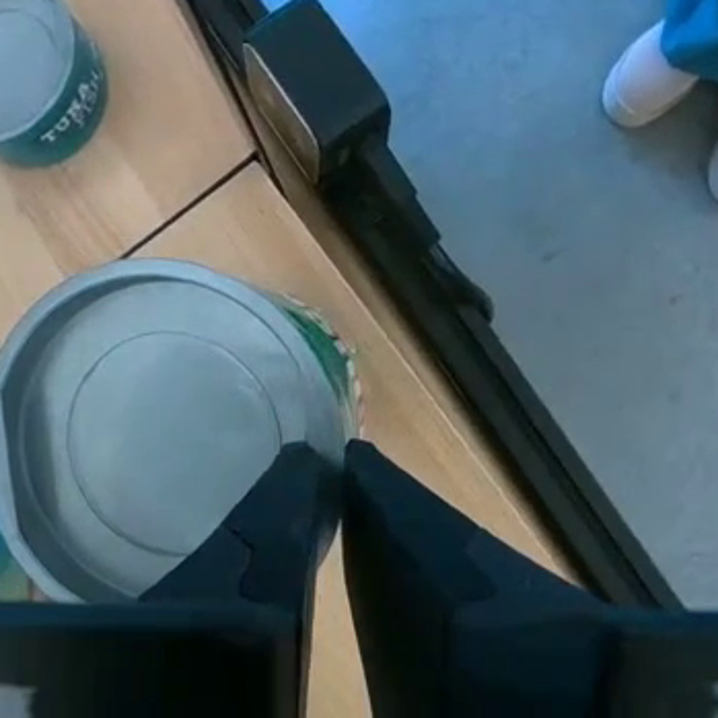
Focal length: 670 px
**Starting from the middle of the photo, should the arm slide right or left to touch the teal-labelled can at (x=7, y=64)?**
left

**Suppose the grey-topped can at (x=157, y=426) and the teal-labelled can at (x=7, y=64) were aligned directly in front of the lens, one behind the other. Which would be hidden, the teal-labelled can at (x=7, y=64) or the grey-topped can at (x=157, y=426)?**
the teal-labelled can

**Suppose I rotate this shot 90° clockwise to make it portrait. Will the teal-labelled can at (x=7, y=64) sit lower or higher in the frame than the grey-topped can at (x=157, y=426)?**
higher

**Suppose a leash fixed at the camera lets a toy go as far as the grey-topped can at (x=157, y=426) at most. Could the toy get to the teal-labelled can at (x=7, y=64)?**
no

